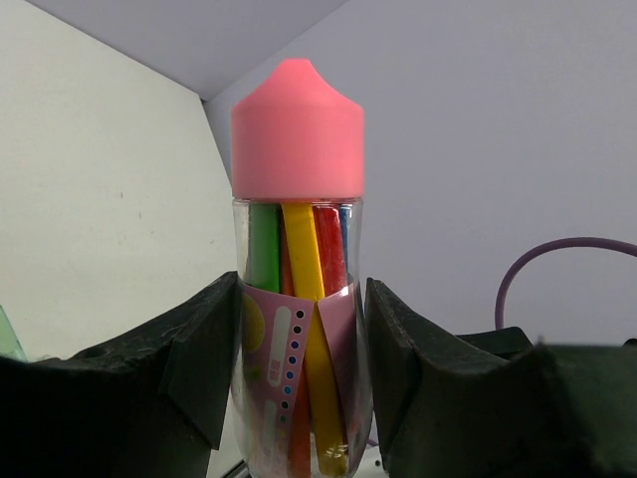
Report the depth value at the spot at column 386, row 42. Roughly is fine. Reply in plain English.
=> From the viewpoint of this photo, the spot at column 386, row 42 is 29 inches away.
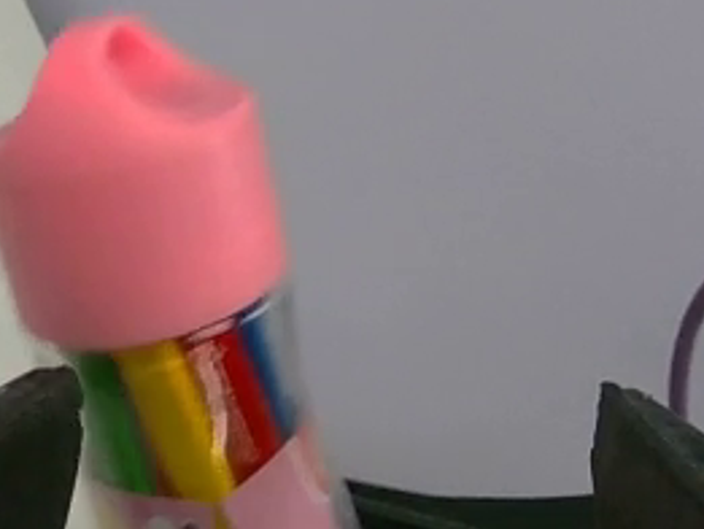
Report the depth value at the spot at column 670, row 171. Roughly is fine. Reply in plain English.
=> From the viewpoint of this photo, the spot at column 670, row 171 is 28 inches away.
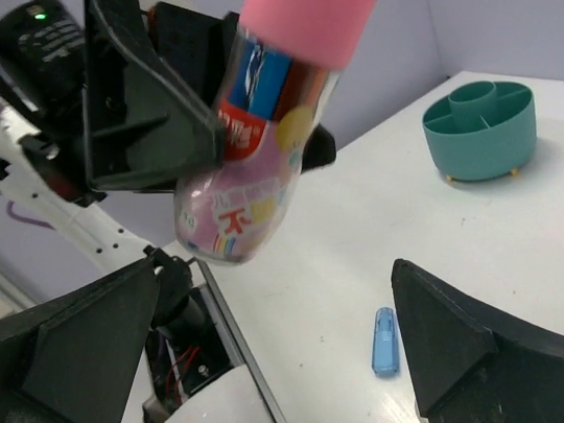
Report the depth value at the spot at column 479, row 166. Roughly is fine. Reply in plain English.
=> From the viewpoint of this photo, the spot at column 479, row 166 is 22 inches away.
